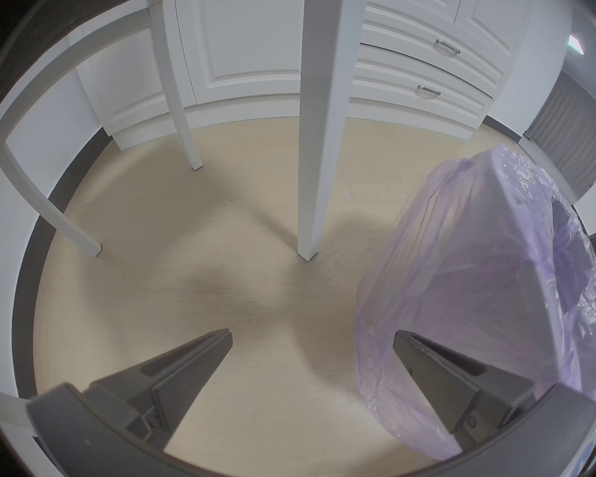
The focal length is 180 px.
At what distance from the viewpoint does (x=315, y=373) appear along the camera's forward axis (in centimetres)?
20.6

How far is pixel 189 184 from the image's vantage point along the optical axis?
389 millimetres

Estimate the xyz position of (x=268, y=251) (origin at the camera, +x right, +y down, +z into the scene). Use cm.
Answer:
(-5.0, 2.2, 30.0)

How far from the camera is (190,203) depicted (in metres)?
0.358

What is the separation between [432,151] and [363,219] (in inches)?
18.69

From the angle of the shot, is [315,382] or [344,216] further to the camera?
[344,216]

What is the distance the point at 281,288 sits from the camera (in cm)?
26.9

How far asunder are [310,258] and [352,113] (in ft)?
1.950

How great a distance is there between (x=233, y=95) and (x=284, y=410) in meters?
0.759

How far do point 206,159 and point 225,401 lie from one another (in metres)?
0.527

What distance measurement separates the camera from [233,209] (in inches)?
13.69

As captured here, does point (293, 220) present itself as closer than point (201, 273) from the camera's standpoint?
No

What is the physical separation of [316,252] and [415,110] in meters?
0.724

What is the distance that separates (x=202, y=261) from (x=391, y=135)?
68.3cm

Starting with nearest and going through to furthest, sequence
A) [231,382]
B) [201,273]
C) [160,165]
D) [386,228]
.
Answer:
[231,382], [201,273], [386,228], [160,165]

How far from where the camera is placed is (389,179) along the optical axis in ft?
1.329

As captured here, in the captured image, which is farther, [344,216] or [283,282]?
[344,216]

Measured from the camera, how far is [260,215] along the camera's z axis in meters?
0.340

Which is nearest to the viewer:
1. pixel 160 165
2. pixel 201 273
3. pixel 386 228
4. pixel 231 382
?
pixel 231 382

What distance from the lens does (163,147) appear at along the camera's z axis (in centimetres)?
49.4

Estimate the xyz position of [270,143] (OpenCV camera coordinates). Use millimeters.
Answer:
(-78, -265, 471)

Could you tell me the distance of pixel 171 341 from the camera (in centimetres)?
22.0

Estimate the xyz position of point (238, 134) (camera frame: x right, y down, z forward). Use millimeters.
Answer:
(-187, -324, 505)
